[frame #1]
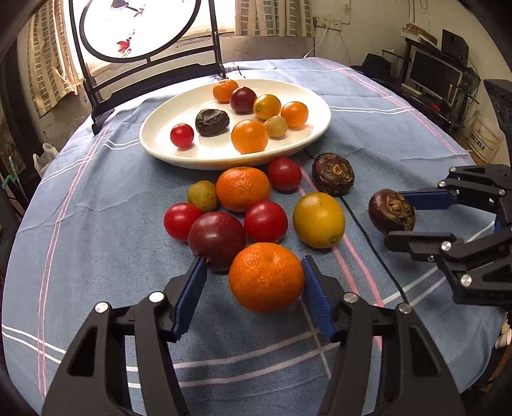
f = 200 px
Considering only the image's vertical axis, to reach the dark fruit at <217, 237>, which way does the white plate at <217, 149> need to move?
down

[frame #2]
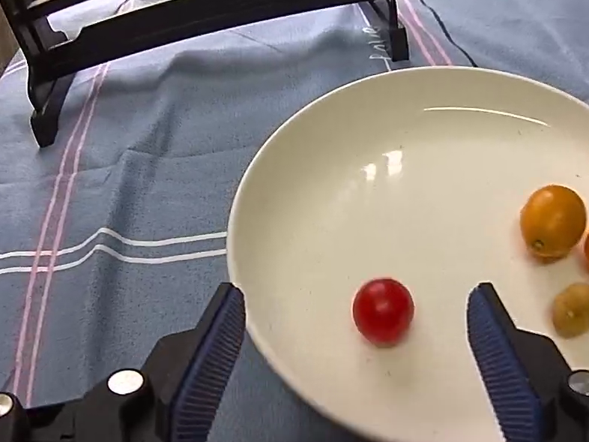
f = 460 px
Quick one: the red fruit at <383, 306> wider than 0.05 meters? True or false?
false

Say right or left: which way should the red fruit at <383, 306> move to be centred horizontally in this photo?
left

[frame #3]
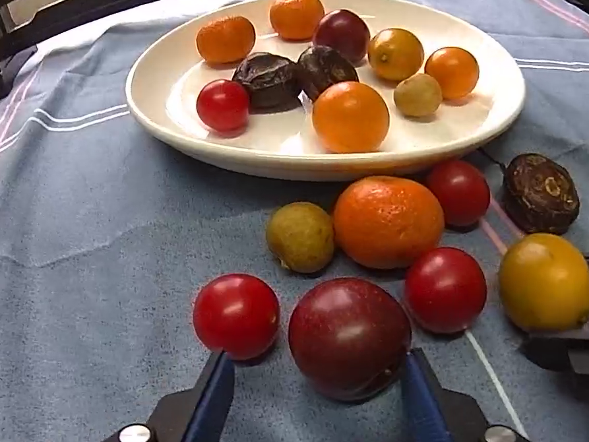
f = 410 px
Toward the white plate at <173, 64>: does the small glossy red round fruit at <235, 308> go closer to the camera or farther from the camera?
farther

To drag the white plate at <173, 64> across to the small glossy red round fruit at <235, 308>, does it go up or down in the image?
down

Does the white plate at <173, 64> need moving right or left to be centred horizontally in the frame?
right

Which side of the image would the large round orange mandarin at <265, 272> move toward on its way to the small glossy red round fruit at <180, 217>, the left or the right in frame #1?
left

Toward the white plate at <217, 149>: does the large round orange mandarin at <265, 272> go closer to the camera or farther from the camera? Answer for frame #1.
farther

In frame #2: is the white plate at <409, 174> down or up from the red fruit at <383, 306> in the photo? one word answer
up

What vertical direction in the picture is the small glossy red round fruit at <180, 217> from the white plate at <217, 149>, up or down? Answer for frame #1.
down

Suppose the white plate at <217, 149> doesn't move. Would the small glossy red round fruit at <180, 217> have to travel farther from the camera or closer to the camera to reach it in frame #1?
farther

